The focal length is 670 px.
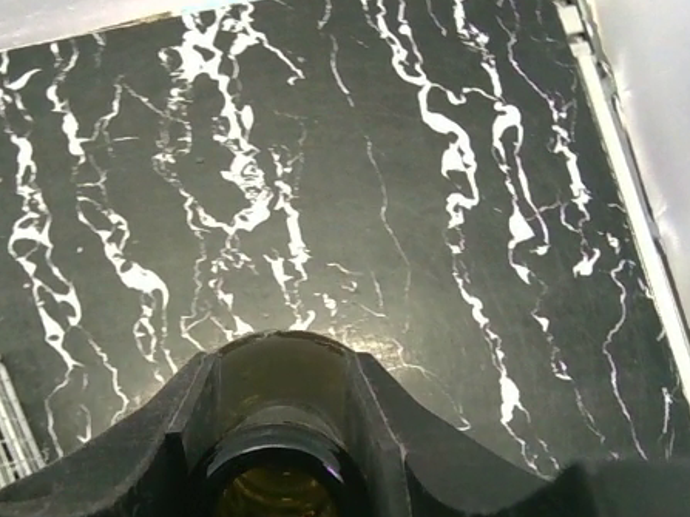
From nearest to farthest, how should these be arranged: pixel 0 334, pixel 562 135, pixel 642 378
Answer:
1. pixel 0 334
2. pixel 642 378
3. pixel 562 135

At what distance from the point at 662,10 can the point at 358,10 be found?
20.1 cm

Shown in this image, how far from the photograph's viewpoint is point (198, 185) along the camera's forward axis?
0.429 meters

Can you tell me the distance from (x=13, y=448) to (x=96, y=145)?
0.639 ft

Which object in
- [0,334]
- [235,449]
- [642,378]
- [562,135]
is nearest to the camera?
[235,449]

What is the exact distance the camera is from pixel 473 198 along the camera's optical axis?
44.7 centimetres

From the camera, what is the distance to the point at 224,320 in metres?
0.412

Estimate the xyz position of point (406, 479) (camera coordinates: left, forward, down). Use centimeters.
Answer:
(-0.7, 7.9, 2.6)

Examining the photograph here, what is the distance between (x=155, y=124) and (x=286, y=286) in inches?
5.44

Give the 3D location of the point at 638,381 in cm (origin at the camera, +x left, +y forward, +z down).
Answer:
(-18.4, 43.4, 7.8)

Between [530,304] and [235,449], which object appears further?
[530,304]

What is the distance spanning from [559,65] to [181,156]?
0.872ft

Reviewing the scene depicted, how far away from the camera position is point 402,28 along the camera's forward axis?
0.468m

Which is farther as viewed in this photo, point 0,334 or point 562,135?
point 562,135

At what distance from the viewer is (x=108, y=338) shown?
0.402 meters

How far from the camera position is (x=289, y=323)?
0.416m

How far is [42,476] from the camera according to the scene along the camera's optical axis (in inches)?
3.01

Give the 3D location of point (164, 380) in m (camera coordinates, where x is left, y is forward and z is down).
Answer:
(0.111, 0.400, 0.075)

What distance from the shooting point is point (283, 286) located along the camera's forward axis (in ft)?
1.381

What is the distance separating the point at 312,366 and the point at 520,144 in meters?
0.359

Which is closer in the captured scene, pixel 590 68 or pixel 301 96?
pixel 301 96

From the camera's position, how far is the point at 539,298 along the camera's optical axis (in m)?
0.438

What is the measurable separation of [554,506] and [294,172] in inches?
16.14
